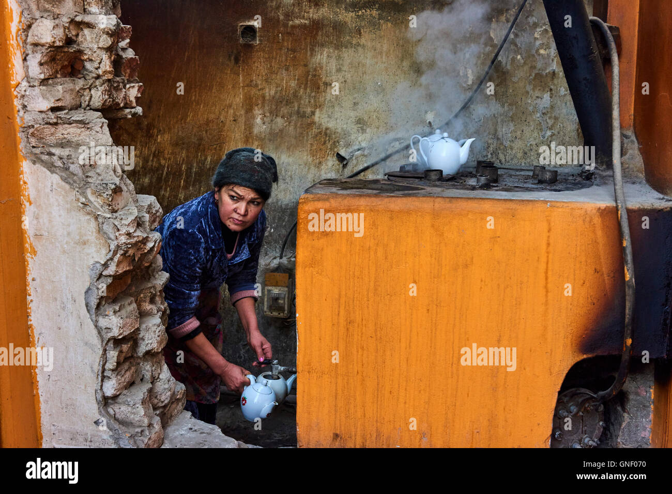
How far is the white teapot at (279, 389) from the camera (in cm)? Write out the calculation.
Edge pixels: (256, 379), (296, 379)
Real span ≈ 22.0 cm
Span in the image = 296 - 256 = 40 px
Focal length ≈ 630 px
Depth = focal length × real span / span in the image = 630 × 22.0 / 40 = 346.5 cm
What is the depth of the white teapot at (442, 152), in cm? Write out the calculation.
Edge pixels: (410, 140), (475, 140)
Real span ≈ 37.2 cm
Span in the image = 475 - 410 = 65 px
Depth = focal length × real span / span in the image = 630 × 37.2 / 65 = 360.6 cm
